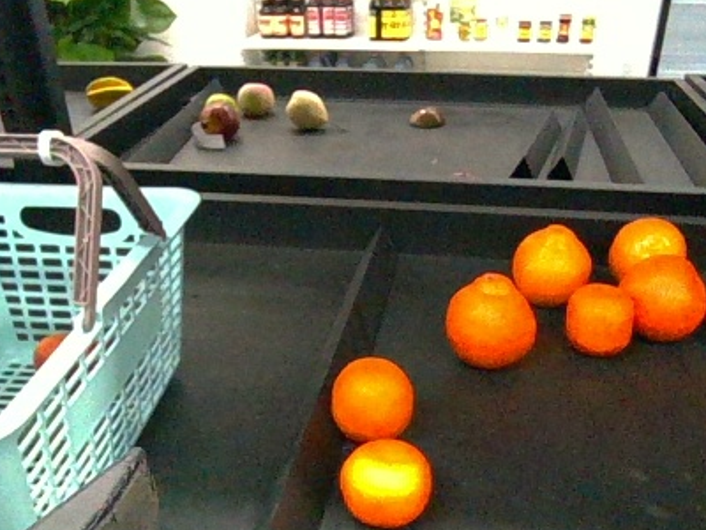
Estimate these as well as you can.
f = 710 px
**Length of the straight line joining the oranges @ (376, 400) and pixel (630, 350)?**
32.8 centimetres

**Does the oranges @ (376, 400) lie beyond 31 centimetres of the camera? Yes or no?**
yes

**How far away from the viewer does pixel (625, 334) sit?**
75.7 centimetres

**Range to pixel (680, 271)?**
76.9 centimetres

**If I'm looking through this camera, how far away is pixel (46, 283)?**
73.0 centimetres

